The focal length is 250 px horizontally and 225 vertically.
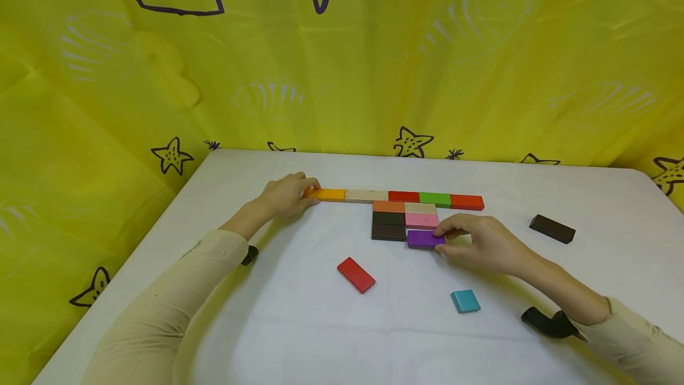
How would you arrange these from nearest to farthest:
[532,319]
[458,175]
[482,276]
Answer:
[532,319], [482,276], [458,175]

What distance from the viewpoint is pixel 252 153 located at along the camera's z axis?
0.652 m

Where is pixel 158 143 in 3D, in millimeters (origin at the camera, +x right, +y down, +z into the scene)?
(-405, -124, 570)

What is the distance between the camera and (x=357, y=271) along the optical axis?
0.417 metres

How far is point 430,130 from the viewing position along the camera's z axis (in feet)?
1.774

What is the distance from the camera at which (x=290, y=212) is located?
45.0cm

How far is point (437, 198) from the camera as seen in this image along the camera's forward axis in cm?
49.8

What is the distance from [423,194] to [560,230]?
23.4 cm

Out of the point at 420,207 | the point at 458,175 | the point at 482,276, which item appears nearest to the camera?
the point at 482,276

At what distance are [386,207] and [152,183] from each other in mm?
507

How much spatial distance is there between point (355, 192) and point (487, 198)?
0.261 m

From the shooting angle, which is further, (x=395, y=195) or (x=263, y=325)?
(x=395, y=195)

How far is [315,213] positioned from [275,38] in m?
0.344

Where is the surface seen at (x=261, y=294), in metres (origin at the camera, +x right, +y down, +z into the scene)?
(-0.124, 0.183, 0.409)

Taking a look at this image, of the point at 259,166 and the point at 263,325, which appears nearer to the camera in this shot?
the point at 263,325

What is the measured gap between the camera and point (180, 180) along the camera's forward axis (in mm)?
628

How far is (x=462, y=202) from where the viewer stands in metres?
0.492

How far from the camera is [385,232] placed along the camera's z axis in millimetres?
462

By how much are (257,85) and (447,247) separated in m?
0.472

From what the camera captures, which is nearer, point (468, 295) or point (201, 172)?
point (468, 295)

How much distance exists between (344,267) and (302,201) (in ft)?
0.539

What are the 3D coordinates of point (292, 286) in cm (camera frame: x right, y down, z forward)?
(-7.4, 16.9, 41.4)

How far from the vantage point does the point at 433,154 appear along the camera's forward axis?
58.8 centimetres
